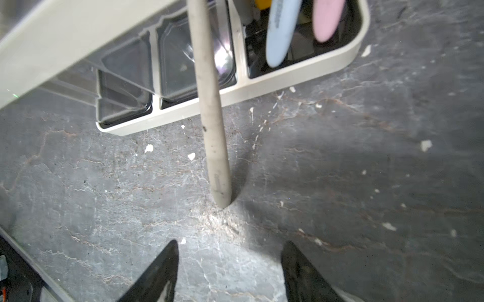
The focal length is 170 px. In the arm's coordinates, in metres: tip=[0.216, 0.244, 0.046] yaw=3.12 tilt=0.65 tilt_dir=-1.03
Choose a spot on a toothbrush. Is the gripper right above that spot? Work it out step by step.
Toothbrush: at (279, 47)
Where the gripper would land: (252, 225)
Error right in the picture ≈ 0.027 m
Error up in the picture ≈ 0.103 m
Picture right, in the arm's axes = (cos(yaw), sin(yaw)) = (cos(3.12), sin(3.12)) = (-1.000, 0.022)
Picture up, in the arm's axes = (-sin(yaw), cos(yaw)) = (-0.022, -1.000)
Move = error right · picture right + error up · picture up = 0.027 · (-1.000, 0.022) + 0.103 · (-0.022, -1.000) = (-0.029, -0.102) m
Target = tip + move = (0.216, 0.244) + (-0.029, -0.102) = (0.187, 0.142) m
Distance to move = √((-0.029)² + (-0.102)²) = 0.106 m
Lined up (within 0.02 m)? 0.106 ≥ 0.02, so no
